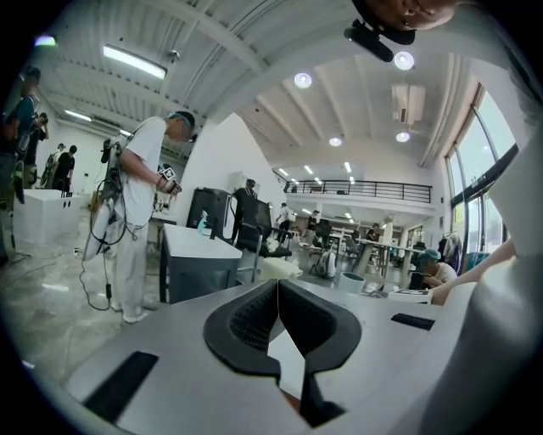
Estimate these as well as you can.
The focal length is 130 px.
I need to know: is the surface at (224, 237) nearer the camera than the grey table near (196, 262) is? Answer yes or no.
No
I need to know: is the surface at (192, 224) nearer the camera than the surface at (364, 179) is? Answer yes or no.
Yes
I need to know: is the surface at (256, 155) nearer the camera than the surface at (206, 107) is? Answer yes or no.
No
